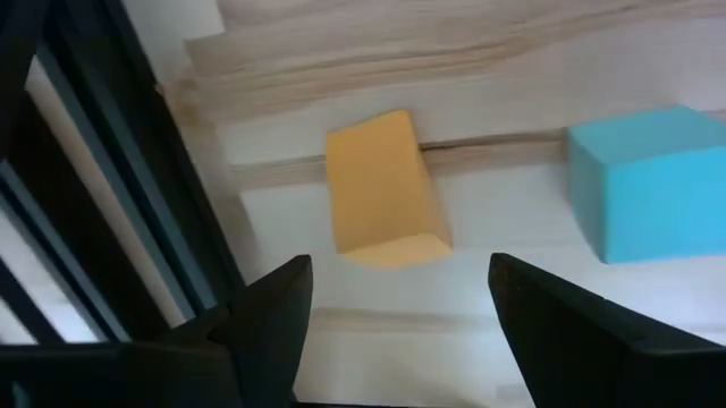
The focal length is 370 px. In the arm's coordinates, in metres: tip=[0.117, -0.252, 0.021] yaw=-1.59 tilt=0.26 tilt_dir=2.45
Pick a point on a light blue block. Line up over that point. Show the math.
Light blue block: pixel (651, 180)
Where the gripper would land: (402, 256)
Offset right in the picture ≈ 0.057 m
Offset up in the picture ≈ 0.034 m
Picture right, in the arm's axes = (cos(yaw), sin(yaw)) = (cos(-1.59), sin(-1.59)) = (-0.019, -1.000)
Picture up, in the arm's axes = (-sin(yaw), cos(yaw)) = (1.000, -0.019)
Move = offset right × picture right + offset up × picture up = 0.057 × (-0.019, -1.000) + 0.034 × (1.000, -0.019) = (0.033, -0.058) m
Goal = tip + move = (0.117, -0.252) + (0.033, -0.058) = (0.150, -0.310) m
Distance to move = √(0.033² + (-0.058)²) = 0.067 m
Lined up before the move (within 0.02 m)? 0.067 ≥ 0.02, so no
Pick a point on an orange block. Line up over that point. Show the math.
Orange block: pixel (383, 186)
Where the gripper would land: (402, 256)
Offset right in the picture ≈ -0.007 m
Offset up in the picture ≈ 0.021 m
Picture right, in the arm's axes = (cos(yaw), sin(yaw)) = (cos(-1.59), sin(-1.59)) = (-0.019, -1.000)
Picture up, in the arm's axes = (-sin(yaw), cos(yaw)) = (1.000, -0.019)
Move = offset right × picture right + offset up × picture up = -0.007 × (-0.019, -1.000) + 0.021 × (1.000, -0.019) = (0.021, 0.007) m
Goal = tip + move = (0.117, -0.252) + (0.021, 0.007) = (0.138, -0.245) m
Distance to move = √(0.021² + 0.007²) = 0.022 m
Lined up before the move (within 0.02 m)? 0.022 ≥ 0.02, so no
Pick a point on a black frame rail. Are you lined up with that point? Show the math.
Black frame rail: pixel (145, 170)
Where the gripper would land: (402, 256)
Offset right in the picture ≈ -0.095 m
Offset up in the picture ≈ 0.016 m
Picture right, in the arm's axes = (cos(yaw), sin(yaw)) = (cos(-1.59), sin(-1.59)) = (-0.019, -1.000)
Picture up, in the arm's axes = (-sin(yaw), cos(yaw)) = (1.000, -0.019)
Move = offset right × picture right + offset up × picture up = -0.095 × (-0.019, -1.000) + 0.016 × (1.000, -0.019) = (0.018, 0.095) m
Goal = tip + move = (0.117, -0.252) + (0.018, 0.095) = (0.135, -0.157) m
Distance to move = √(0.018² + 0.095²) = 0.097 m
Lined up (within 0.02 m)? 0.097 ≥ 0.02, so no
